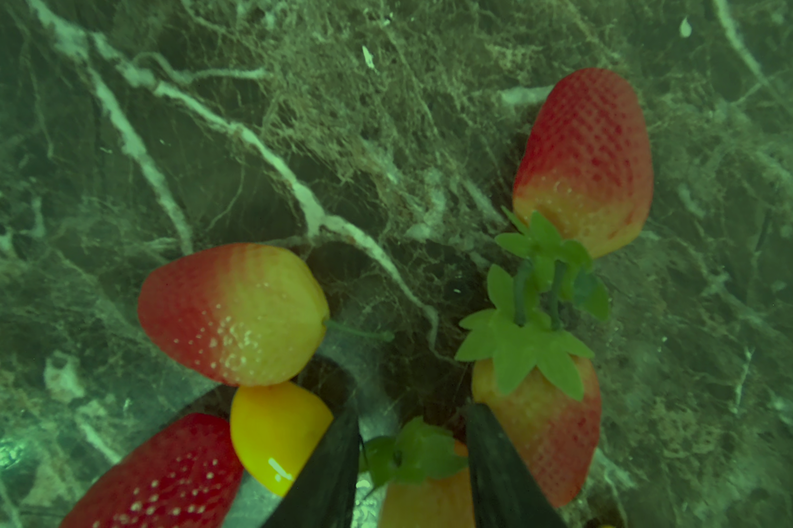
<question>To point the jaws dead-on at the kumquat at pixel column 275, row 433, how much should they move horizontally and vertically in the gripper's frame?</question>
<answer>4.1 cm left and 0.5 cm down.</answer>
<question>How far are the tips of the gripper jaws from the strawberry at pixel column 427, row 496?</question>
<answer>Approx. 2.0 cm.</answer>
